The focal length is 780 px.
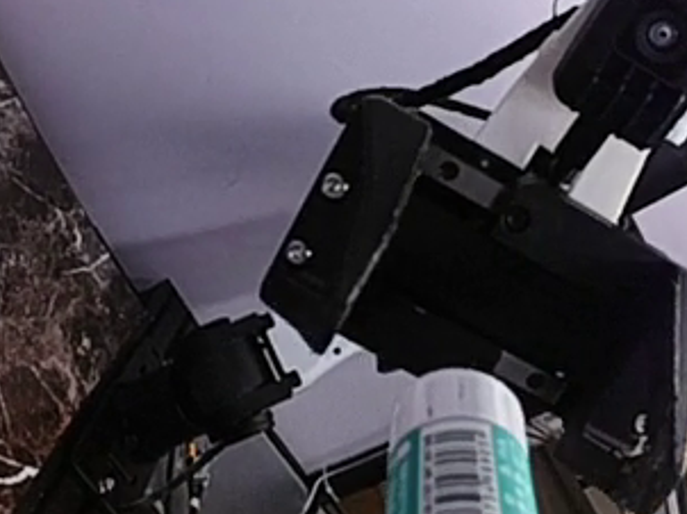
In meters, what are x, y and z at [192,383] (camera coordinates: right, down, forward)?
(-0.109, 0.090, 0.549)

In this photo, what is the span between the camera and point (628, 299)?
0.714ft

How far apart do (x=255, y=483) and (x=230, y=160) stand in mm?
322

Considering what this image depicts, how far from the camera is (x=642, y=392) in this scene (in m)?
0.202

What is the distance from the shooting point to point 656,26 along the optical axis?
19.1 centimetres

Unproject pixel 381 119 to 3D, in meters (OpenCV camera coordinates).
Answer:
(0.009, -0.035, 0.197)

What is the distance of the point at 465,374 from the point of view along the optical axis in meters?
0.127

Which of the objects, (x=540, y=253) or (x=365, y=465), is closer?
(x=540, y=253)

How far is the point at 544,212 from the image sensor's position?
0.702 feet

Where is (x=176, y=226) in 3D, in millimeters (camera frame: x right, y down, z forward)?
(-171, -30, 790)

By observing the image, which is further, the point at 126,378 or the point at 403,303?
the point at 126,378

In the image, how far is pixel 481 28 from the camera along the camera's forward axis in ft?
2.292

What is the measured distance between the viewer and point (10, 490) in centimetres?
45.9

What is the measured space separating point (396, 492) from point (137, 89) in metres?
0.696

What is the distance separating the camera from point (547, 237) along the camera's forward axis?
0.710 ft

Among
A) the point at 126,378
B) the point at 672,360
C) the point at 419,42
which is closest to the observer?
the point at 672,360

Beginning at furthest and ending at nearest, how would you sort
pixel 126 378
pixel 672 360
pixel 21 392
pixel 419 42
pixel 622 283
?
pixel 419 42 > pixel 126 378 > pixel 21 392 > pixel 622 283 > pixel 672 360

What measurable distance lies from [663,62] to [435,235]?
85 mm

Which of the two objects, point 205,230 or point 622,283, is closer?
point 622,283

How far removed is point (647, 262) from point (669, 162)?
9.0cm

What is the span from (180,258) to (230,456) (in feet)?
0.679

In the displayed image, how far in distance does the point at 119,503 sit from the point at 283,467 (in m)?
0.328

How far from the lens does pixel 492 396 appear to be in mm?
124
